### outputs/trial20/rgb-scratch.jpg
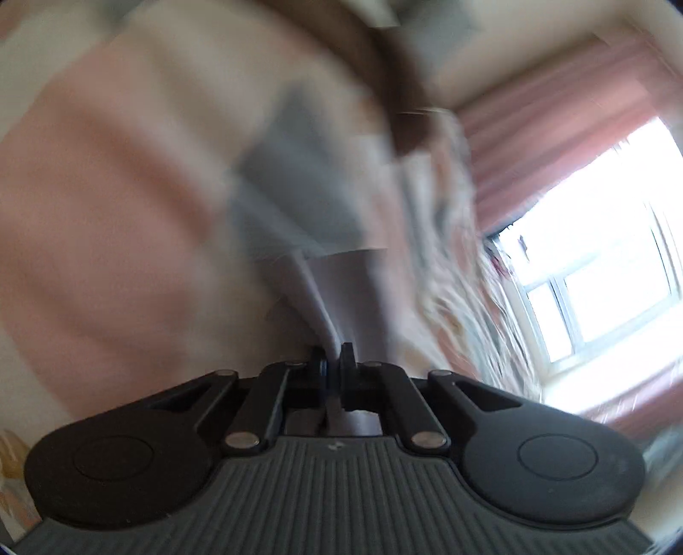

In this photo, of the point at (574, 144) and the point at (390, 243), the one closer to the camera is the point at (390, 243).
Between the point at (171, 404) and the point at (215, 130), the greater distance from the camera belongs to the point at (215, 130).
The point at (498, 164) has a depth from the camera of 1657 millimetres.
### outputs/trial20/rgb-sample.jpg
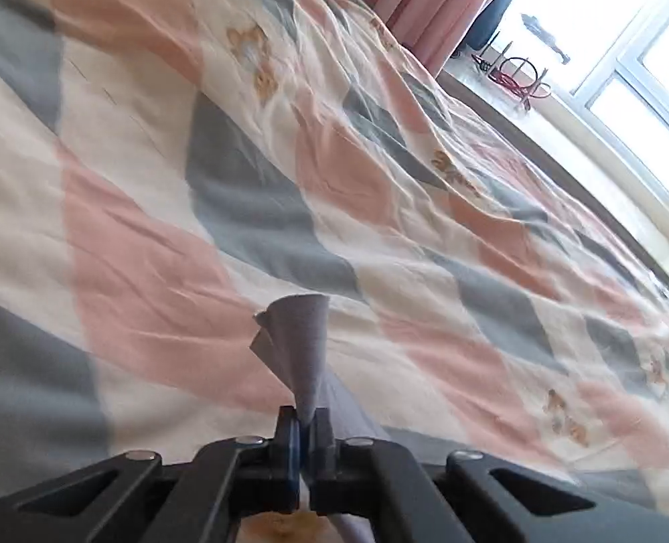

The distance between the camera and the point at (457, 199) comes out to 470 millimetres.
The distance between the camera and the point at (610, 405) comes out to 425 millimetres.
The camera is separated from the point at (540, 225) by 541 millimetres.
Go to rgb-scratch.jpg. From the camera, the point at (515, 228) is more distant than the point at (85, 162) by 2085 millimetres.
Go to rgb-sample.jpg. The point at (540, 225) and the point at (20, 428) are 537 millimetres apart.
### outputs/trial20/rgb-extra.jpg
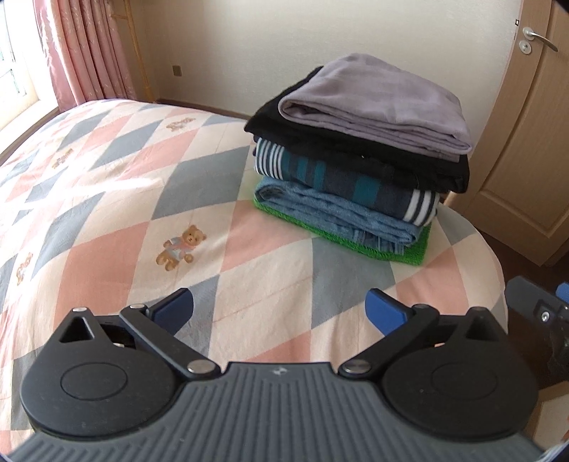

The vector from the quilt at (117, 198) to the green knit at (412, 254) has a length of 461 millimetres.
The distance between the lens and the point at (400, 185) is 279 millimetres.
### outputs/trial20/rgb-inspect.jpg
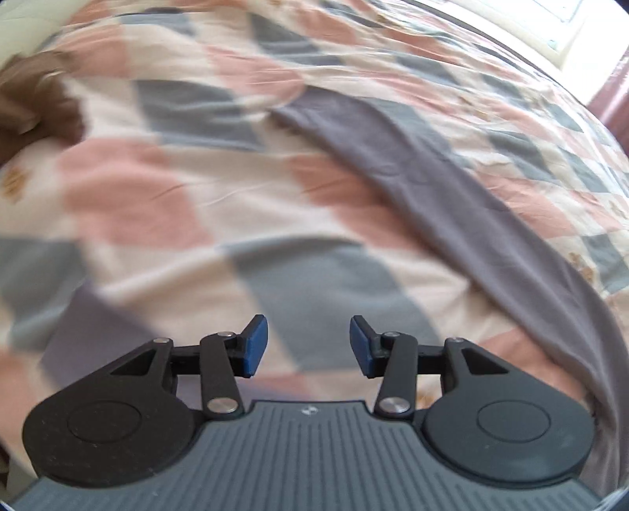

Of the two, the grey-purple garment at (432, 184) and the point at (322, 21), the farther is the point at (322, 21).
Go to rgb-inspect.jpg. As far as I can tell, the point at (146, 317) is 212 millimetres from the camera.
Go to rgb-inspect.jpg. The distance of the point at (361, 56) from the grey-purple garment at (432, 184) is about 318 millimetres.
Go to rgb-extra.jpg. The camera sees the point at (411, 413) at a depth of 40 millimetres.
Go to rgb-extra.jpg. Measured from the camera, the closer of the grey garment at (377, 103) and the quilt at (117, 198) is the grey garment.
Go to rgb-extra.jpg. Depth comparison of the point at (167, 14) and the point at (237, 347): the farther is the point at (167, 14).
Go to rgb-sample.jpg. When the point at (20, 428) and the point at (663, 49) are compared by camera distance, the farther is the point at (663, 49).
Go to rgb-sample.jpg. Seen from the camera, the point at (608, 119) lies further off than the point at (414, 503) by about 1983 millimetres.
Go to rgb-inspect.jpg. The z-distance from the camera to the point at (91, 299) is 196 millimetres.
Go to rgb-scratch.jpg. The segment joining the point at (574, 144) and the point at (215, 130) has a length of 2065 millimetres.
